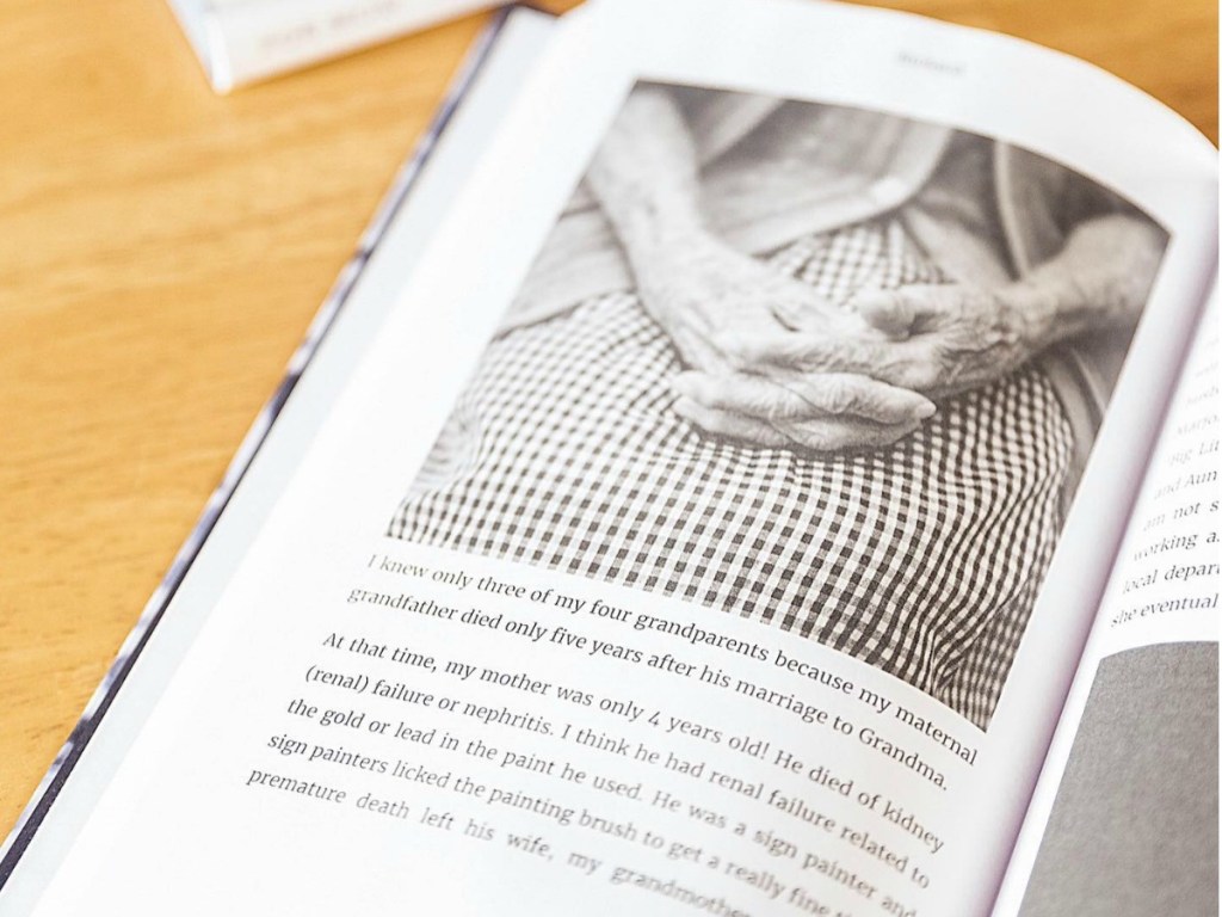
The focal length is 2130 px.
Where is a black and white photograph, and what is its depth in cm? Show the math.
Position in the image: (802, 382)
Edge pixels: (448, 424), (1131, 333)
Apparent span = √((1131 - 448)² + (424 - 333)²) = 689 px
Real span ≈ 11.5 cm
Distance = focal length · real span / apparent span = 2130 · 11.5 / 689 = 35.6 cm
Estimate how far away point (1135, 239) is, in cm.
37.0
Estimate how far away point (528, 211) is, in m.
0.382
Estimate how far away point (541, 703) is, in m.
0.325
